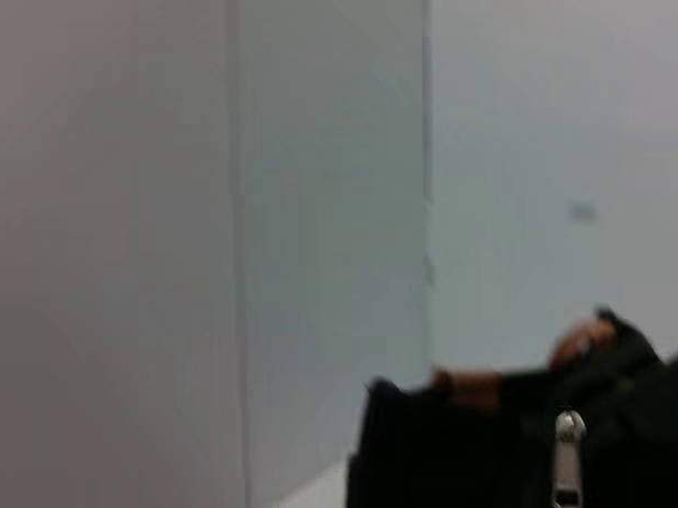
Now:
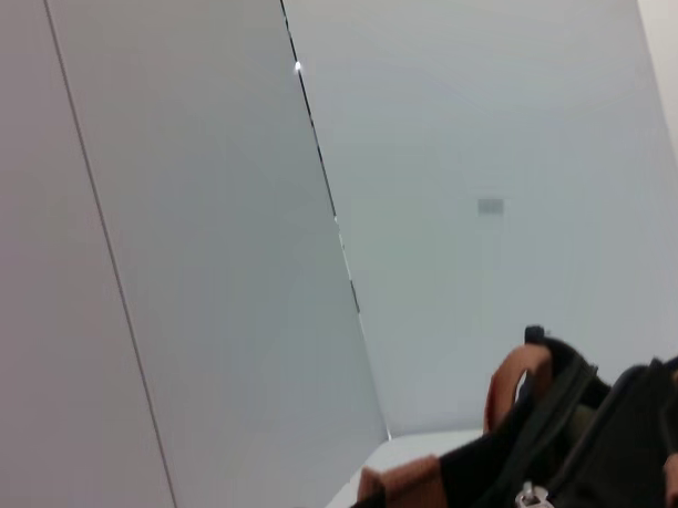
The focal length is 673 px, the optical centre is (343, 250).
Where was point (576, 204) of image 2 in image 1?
[667, 226]
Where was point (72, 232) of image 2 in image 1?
[206, 156]
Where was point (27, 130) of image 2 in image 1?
[186, 58]
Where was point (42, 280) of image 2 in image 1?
[176, 191]
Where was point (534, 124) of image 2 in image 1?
[641, 141]
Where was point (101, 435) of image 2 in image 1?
[197, 334]
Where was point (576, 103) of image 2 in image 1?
out of view
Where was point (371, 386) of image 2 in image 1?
[428, 360]
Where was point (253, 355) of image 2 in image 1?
[330, 302]
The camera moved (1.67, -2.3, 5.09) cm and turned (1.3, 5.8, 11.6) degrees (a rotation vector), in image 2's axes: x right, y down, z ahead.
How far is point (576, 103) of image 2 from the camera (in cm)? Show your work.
In image 1: out of view, so can't triangulate
Depth by eye: about 78.1 cm
